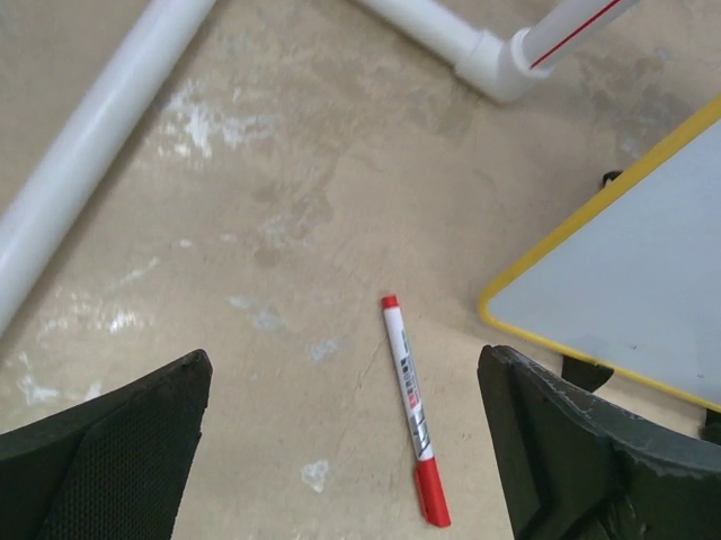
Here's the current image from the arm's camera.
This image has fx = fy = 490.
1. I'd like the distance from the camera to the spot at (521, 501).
about 4.4 inches
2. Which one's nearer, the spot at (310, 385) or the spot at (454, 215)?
the spot at (310, 385)
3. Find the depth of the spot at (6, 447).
about 2.9 inches
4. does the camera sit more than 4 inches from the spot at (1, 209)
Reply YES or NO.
YES
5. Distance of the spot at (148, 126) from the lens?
about 10.6 inches
